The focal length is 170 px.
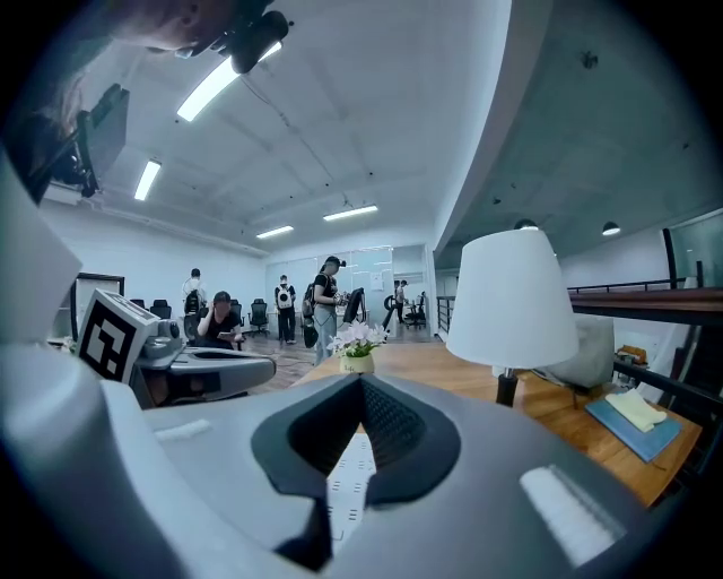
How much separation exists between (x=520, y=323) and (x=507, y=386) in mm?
148

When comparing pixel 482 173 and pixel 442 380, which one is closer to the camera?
pixel 442 380

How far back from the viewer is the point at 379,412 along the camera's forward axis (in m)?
0.085

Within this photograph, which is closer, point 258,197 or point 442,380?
point 442,380

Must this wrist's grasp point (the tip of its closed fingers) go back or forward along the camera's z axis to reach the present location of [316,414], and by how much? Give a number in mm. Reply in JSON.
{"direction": "back", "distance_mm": 41}

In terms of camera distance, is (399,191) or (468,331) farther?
(399,191)

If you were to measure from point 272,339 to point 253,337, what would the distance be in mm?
781

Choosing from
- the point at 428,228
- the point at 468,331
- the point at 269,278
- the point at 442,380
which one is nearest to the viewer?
the point at 468,331

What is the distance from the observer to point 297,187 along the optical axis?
346.7cm

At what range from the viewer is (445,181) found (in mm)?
2144

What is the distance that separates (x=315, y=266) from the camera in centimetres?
471.6

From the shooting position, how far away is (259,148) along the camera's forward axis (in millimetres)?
2208

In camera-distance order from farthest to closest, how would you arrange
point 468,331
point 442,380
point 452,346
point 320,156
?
point 320,156 > point 442,380 > point 452,346 > point 468,331

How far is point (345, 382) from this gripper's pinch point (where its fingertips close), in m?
0.012

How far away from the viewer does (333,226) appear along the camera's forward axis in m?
4.613

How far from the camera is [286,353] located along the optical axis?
3127 millimetres

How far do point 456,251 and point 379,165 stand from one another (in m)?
3.696

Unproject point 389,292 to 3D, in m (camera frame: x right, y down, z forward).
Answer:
(0.655, 0.068, 4.211)

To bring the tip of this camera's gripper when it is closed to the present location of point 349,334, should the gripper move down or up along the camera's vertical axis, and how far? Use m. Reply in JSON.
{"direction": "down", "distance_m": 0.097}

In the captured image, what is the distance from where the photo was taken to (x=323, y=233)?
15.409 feet

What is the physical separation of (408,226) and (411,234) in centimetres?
22.5

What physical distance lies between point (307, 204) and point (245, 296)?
3.325 meters

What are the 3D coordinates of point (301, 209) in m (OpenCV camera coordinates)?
(-1.717, -2.220, 4.342)

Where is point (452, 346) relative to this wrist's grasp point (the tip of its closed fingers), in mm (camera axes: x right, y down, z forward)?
(143, 34, 129)

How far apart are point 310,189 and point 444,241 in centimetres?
326.0

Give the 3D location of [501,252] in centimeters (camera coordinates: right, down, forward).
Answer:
(17.5, -4.7, 17.9)

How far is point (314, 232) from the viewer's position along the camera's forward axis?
4.765m
